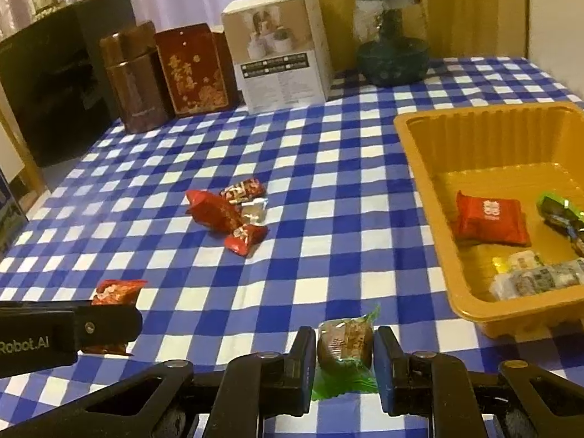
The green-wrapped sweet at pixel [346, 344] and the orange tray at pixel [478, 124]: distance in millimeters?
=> 354 mm
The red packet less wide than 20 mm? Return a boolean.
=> False
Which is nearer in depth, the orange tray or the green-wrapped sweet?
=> The green-wrapped sweet
